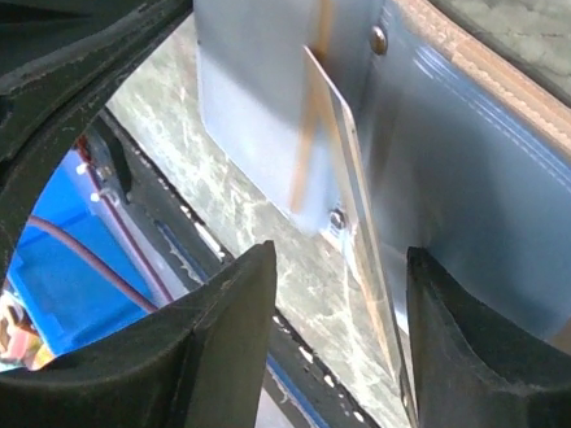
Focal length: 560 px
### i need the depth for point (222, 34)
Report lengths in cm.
~16.2 centimetres.

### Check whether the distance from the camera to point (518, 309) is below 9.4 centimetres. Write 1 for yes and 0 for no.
0

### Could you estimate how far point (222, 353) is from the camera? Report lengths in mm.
~96 millimetres.

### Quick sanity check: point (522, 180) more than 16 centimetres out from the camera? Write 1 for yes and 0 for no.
0

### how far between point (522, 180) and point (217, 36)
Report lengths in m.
~0.102 metres.

